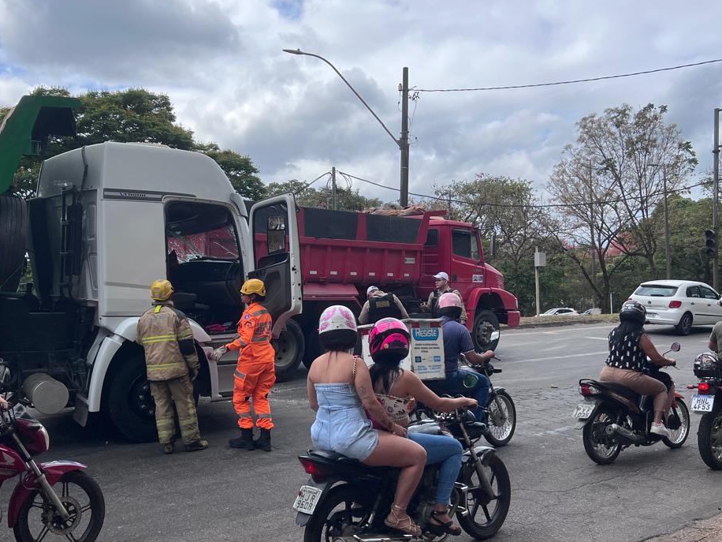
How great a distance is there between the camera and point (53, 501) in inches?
179

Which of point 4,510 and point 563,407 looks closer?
point 4,510

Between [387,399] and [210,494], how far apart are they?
2.44 metres

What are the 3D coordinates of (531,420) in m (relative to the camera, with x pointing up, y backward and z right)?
(-1.73, -9.09, 1.96)

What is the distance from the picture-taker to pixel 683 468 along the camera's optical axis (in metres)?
6.97

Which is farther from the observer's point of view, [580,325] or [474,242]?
[580,325]

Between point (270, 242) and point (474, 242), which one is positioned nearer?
point (270, 242)

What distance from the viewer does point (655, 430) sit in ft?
23.5

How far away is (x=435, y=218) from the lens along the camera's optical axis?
15.9 m

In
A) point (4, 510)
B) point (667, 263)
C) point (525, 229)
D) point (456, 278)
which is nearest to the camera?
point (4, 510)

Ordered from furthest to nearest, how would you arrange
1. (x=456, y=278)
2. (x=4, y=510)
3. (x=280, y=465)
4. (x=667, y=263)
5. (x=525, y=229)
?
(x=525, y=229) → (x=667, y=263) → (x=456, y=278) → (x=280, y=465) → (x=4, y=510)

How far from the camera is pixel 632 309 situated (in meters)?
7.00

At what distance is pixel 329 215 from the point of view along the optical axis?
533 inches

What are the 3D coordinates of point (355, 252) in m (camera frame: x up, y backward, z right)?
(0.32, -13.82, -0.11)

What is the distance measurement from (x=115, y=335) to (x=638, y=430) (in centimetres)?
499

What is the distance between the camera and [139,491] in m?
6.21

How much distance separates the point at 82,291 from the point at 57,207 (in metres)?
1.10

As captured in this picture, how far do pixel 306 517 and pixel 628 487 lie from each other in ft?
11.1

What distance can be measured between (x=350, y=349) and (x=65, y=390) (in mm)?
4202

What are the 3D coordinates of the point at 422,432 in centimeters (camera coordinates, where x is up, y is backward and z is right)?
(-94, -457, 36)

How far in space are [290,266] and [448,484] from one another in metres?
4.85

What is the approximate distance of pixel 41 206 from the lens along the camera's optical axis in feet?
28.2

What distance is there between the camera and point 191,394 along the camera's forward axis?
765 cm
